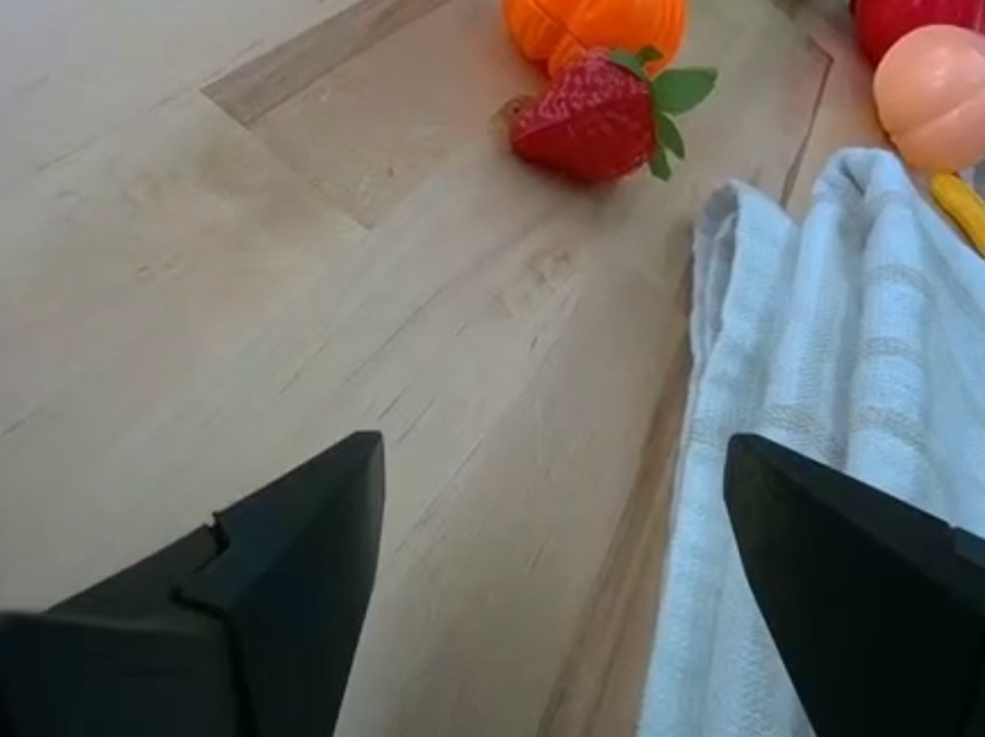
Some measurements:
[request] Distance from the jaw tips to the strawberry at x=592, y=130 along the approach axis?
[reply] Something like 85 millimeters.
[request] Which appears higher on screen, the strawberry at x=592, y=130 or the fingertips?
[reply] In the frame, the strawberry at x=592, y=130 appears higher than the fingertips.
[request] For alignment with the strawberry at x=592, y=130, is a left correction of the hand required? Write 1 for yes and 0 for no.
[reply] 0
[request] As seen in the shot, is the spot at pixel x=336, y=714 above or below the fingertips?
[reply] In the shot, the spot at pixel x=336, y=714 is below the fingertips.
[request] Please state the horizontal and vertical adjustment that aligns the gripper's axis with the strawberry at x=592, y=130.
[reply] Move the gripper 14 millimeters right and 41 millimeters up.
